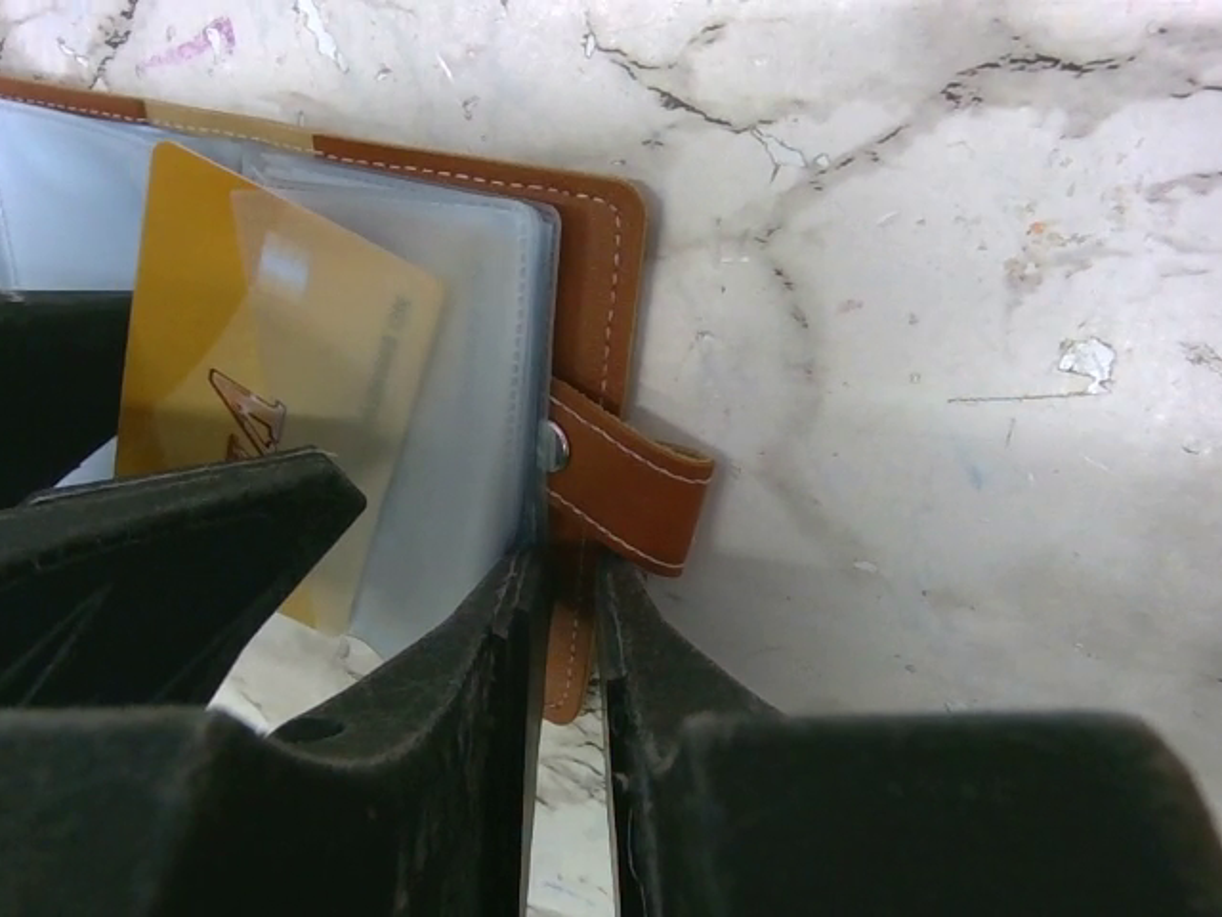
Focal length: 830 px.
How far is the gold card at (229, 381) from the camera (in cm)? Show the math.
Real size ~ 5.3 cm
Edges: (127, 350), (405, 435)
Size in the image = sqrt((405 - 127)**2 + (435 - 350)**2) = 291 px
Depth = focal length * real size / size in the image = 830 * 5.3 / 291 = 15.1 cm
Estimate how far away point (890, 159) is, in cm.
10.9
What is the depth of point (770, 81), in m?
0.111
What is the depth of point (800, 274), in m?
0.119
